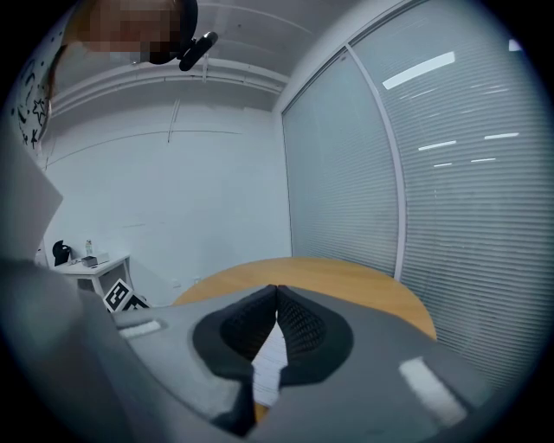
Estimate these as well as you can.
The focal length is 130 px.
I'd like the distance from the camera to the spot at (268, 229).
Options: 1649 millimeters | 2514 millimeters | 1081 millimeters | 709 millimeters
1649 millimeters
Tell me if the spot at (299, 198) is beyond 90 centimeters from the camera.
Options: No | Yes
Yes
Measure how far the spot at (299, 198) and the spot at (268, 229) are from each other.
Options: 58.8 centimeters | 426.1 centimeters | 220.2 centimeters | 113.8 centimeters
58.8 centimeters
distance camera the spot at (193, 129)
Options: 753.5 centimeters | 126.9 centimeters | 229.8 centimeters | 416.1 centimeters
126.9 centimeters
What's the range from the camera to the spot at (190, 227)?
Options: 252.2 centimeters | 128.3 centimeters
128.3 centimeters
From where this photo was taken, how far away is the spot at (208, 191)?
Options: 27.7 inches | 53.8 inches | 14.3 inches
53.8 inches
